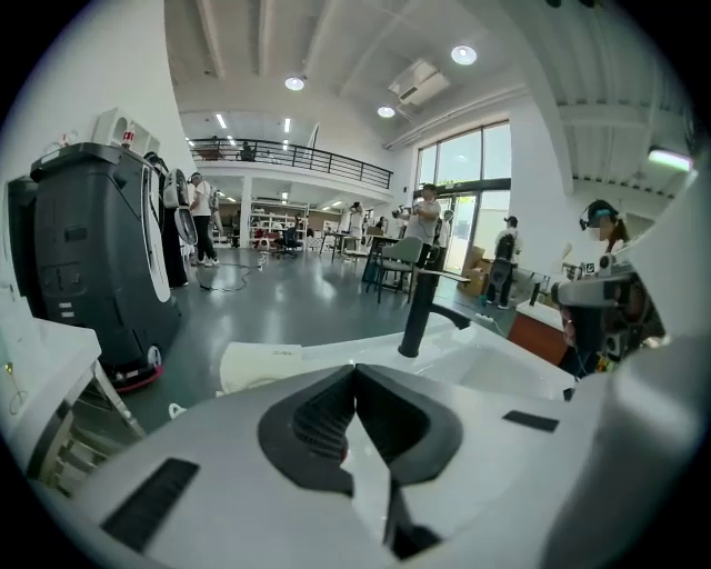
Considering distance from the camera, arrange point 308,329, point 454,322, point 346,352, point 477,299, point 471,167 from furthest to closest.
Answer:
point 471,167 → point 477,299 → point 308,329 → point 346,352 → point 454,322

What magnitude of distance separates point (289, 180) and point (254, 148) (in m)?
1.75

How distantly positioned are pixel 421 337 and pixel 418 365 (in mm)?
59

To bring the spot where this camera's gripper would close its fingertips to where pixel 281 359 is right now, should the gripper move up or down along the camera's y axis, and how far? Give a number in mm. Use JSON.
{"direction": "down", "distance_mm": 47}

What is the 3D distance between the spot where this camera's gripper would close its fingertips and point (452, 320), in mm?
214

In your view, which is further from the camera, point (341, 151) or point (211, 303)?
point (341, 151)

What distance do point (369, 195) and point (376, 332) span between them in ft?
18.97

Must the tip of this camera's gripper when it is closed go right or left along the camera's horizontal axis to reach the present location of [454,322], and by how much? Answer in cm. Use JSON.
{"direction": "right", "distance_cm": 16.1}

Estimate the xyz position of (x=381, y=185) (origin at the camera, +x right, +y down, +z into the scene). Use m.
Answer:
(1.087, -3.790, 5.895)

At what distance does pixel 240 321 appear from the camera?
1094 millimetres

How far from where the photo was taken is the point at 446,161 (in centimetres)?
409.5

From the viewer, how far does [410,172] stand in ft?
16.53

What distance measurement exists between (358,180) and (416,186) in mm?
2054

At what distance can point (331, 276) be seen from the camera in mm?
2785

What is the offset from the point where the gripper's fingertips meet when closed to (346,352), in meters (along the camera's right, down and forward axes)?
(-0.023, 0.086, 0.206)

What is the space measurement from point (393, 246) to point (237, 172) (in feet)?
17.90

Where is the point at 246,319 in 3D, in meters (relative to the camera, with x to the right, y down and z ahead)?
(-0.823, 0.283, 1.139)

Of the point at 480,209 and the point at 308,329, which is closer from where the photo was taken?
the point at 308,329

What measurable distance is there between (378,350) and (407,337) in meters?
0.07

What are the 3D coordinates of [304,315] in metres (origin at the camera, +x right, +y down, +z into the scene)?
(-0.418, 0.279, 1.392)

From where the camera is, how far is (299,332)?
3.705ft

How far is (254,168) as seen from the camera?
13.469 ft

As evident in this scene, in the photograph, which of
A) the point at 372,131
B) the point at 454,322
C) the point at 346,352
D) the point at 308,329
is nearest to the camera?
the point at 454,322

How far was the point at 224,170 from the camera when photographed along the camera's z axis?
376.8cm

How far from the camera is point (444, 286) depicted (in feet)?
10.72

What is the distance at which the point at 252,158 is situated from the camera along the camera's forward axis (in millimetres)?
4173

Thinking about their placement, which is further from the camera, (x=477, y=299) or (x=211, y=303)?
(x=477, y=299)
